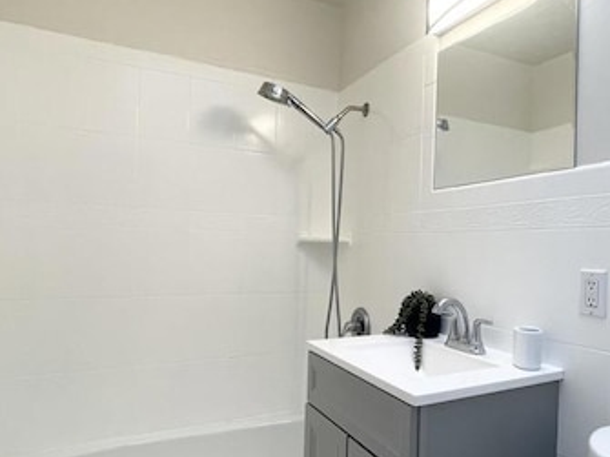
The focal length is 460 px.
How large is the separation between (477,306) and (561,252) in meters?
0.34

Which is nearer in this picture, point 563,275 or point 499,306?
point 563,275

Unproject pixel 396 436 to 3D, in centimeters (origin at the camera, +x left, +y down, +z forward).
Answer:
(-20, 45, 95)

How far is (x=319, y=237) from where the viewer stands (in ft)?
7.46

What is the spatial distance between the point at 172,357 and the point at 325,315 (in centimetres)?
71

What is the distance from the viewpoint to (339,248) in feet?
7.46

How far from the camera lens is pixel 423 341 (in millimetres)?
1422

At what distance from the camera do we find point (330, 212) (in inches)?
90.7

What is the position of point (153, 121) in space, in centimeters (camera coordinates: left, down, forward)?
(59, -43, 210)

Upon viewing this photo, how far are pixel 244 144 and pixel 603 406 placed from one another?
1785 mm

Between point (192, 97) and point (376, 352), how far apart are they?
4.59ft

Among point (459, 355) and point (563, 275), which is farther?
point (459, 355)

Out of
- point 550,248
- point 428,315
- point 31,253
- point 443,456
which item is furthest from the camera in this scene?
point 31,253

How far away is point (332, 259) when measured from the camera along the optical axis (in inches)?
91.4

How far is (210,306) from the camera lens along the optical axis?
7.09ft

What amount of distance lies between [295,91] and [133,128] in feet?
2.39

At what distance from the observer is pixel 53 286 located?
1.98m

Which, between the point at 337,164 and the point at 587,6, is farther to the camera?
the point at 337,164

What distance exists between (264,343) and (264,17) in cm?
152

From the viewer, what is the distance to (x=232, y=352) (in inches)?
86.2

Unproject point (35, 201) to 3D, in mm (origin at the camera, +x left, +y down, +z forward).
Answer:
(967, -89, 1968)

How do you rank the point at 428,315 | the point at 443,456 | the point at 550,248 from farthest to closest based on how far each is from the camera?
the point at 428,315, the point at 550,248, the point at 443,456

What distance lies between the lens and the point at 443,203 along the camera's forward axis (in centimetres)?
150
